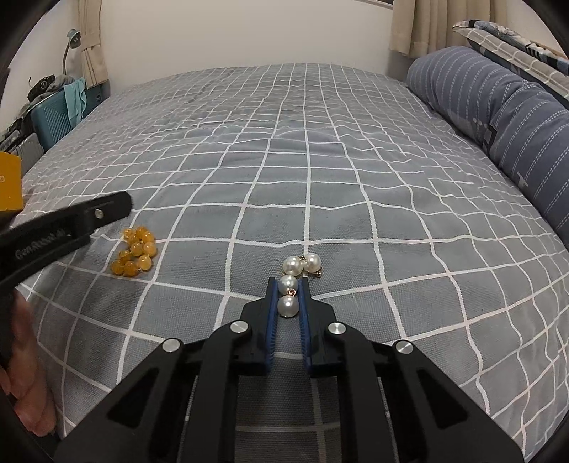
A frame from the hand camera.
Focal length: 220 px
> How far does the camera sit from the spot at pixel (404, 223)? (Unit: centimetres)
16
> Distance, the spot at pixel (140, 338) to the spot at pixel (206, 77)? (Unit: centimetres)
90
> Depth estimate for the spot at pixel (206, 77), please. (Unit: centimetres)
65
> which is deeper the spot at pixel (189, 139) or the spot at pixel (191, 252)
spot at pixel (189, 139)
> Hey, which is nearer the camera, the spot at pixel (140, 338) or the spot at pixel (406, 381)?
spot at pixel (406, 381)
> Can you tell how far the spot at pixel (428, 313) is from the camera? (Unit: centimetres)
10
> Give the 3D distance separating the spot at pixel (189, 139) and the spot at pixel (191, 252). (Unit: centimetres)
24
